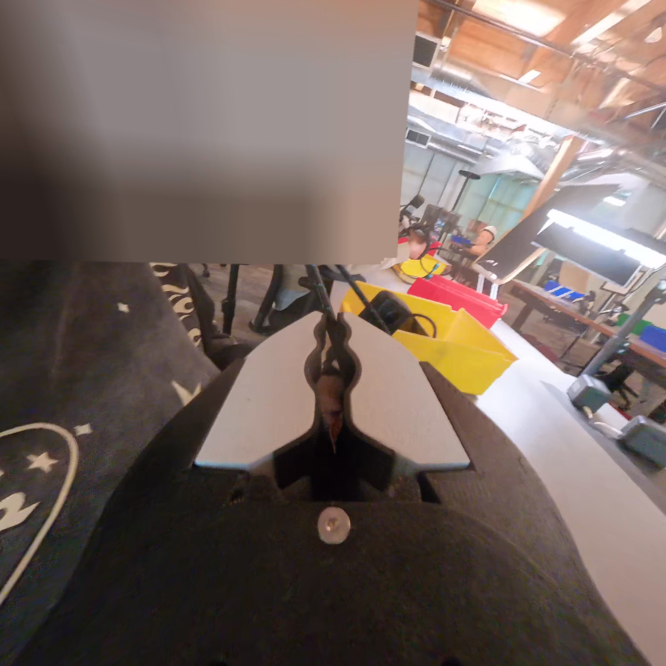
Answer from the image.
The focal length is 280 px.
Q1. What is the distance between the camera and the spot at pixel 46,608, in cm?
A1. 13

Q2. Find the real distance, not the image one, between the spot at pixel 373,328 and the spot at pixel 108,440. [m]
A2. 0.17

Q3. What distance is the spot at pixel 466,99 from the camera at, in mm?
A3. 3883

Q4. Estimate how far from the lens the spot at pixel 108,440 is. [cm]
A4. 16

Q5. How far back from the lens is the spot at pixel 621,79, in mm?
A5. 3715

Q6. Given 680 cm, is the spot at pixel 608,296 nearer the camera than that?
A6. Yes.

